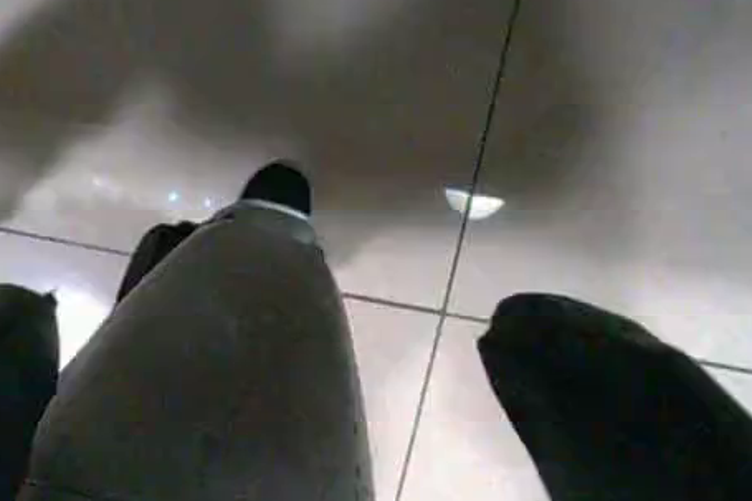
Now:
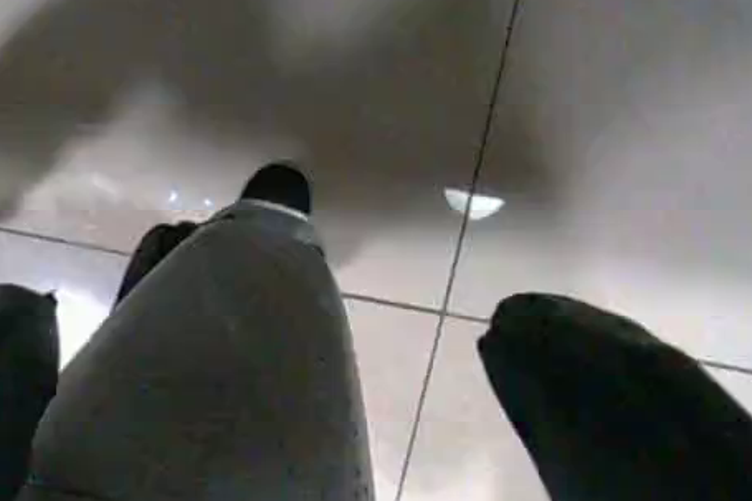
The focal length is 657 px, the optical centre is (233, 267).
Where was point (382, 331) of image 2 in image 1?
[382, 331]
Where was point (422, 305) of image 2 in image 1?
[422, 305]
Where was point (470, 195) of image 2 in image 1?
[470, 195]
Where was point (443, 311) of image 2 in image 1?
[443, 311]
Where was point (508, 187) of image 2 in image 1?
[508, 187]
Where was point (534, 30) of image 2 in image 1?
[535, 29]
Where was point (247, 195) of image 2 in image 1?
[246, 195]
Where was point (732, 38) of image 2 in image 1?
[734, 37]
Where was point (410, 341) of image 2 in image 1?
[410, 341]
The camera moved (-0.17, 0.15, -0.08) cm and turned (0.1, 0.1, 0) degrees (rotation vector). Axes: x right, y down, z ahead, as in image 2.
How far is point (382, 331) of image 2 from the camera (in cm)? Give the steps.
Same point in image 1: (382, 331)
Lens distortion: small
With the camera's turn undone = (382, 331) rotated by (-0.1, -0.1, 0) degrees = (381, 332)
Disparity in x = 381 - 382 = -1 px, too small to triangulate
Depth by eye ~ 57.9 cm
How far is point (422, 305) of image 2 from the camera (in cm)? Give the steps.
Same point in image 1: (422, 305)
Lens distortion: small
With the camera's turn undone = (422, 305) rotated by (-0.1, -0.1, 0) degrees = (421, 306)
Disparity in x = 421 - 422 = -1 px, too small to triangulate
Depth by eye ~ 57.2 cm
